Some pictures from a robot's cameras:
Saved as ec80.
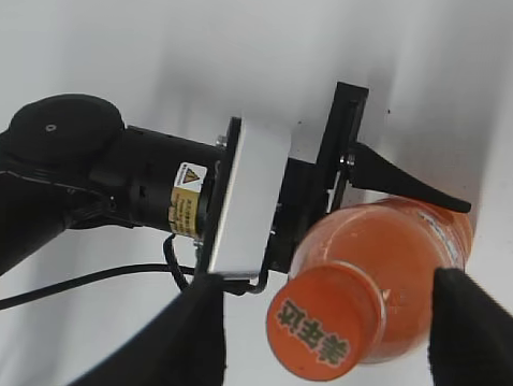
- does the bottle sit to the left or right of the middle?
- Right
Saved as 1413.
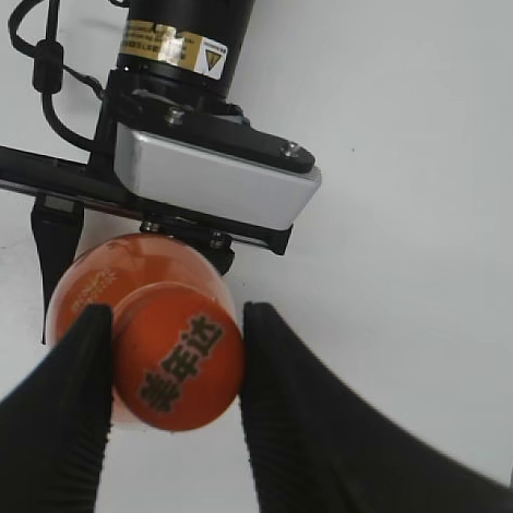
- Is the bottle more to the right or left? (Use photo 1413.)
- Left
